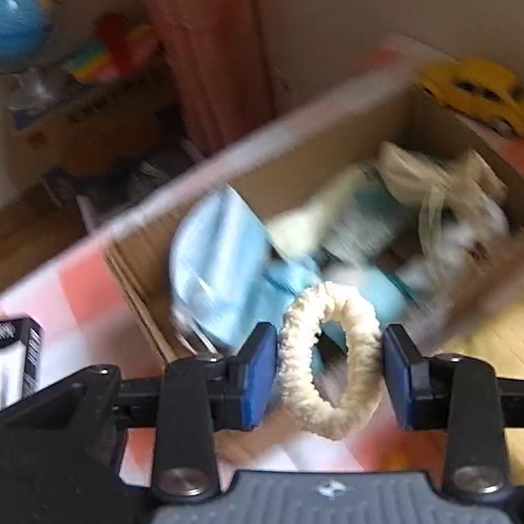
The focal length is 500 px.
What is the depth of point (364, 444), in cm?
25.5
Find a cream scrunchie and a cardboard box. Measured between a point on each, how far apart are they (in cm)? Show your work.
Cream scrunchie: at (338, 303), depth: about 14.9 cm
Cardboard box: at (409, 118), depth: about 34.9 cm
Difference in the image plane: about 11.0 cm
Depth difference = 34.9 - 14.9 = 20.0 cm
Straight-line distance = sqrt(difference in the image plane^2 + depth difference^2) = sqrt(11.0^2 + 20.0^2) = 22.8 cm
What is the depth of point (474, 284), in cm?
25.0
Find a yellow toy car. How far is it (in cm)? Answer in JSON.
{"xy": [487, 92], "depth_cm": 39.3}
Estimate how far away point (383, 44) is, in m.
0.524
